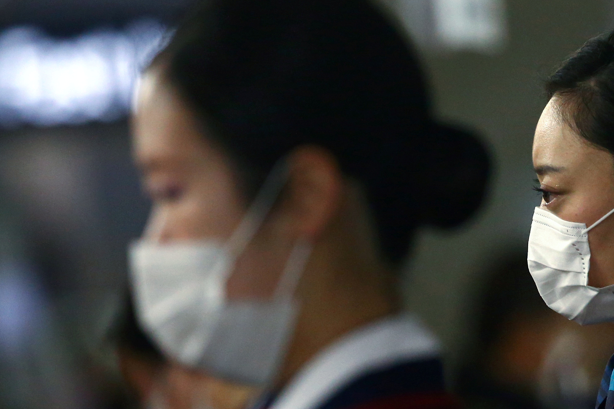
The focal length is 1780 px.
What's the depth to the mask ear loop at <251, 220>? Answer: The distance from the camera to the mask ear loop at <251, 220> is 1109 millimetres.
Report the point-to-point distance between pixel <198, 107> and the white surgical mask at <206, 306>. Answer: Going straight from pixel <198, 107> to the white surgical mask at <206, 306> covers 132 millimetres.
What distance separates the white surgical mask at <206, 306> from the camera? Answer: The range from the camera to the white surgical mask at <206, 306> is 1148 millimetres.
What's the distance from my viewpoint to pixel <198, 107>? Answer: Pixel <198, 107> has a depth from the camera of 1100 millimetres.
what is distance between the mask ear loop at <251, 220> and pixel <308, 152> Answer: A string stretched from the mask ear loop at <251, 220> to pixel <308, 152> would measure 56 millimetres.
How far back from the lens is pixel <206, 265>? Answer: The camera sees pixel <206, 265> at a depth of 1129 millimetres.
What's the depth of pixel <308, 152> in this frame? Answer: In camera coordinates, pixel <308, 152> has a depth of 1100 millimetres.
